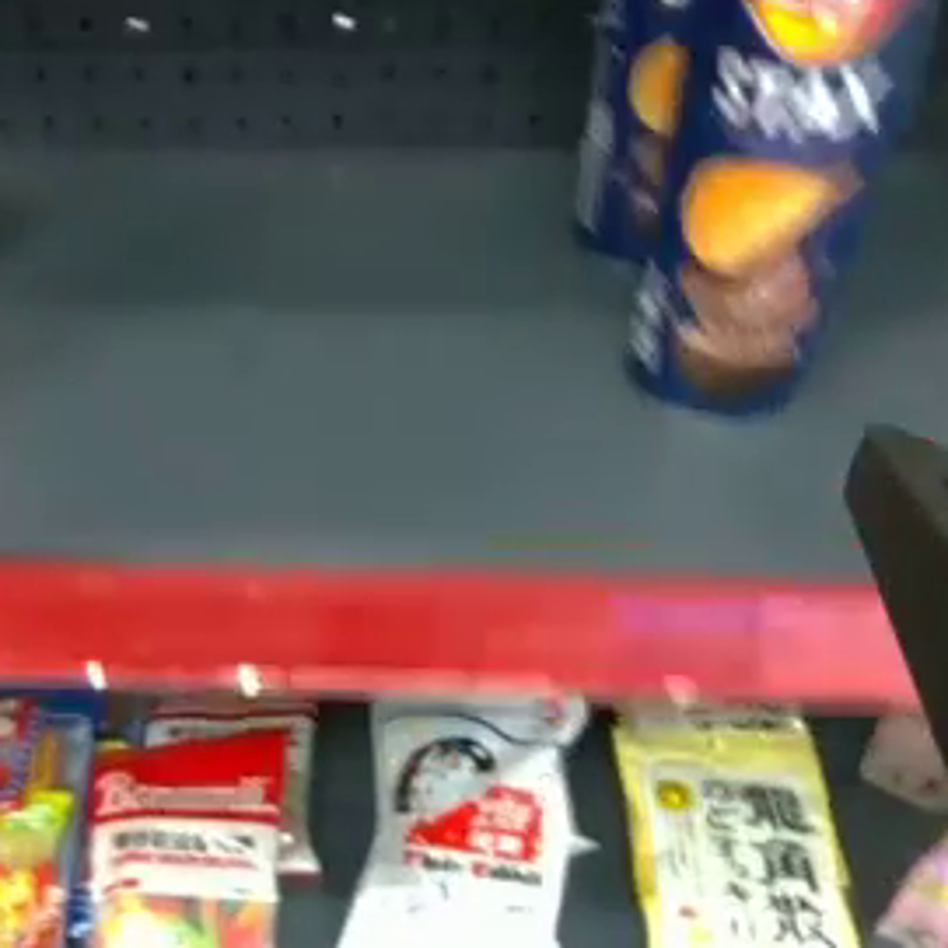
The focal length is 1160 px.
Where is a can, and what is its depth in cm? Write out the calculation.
Pixel: (820, 19)
Endpoints: (684, 109), (882, 154)
Apparent span = √((882 − 684)² + (154 − 109)²) = 203 px
Physical span ≈ 5.4 cm
Depth = focal length × physical span ÷ apparent span = 1160 × 5.4 ÷ 203 = 30.9 cm
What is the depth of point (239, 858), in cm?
73.3
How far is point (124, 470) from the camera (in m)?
0.408
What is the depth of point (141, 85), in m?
0.566
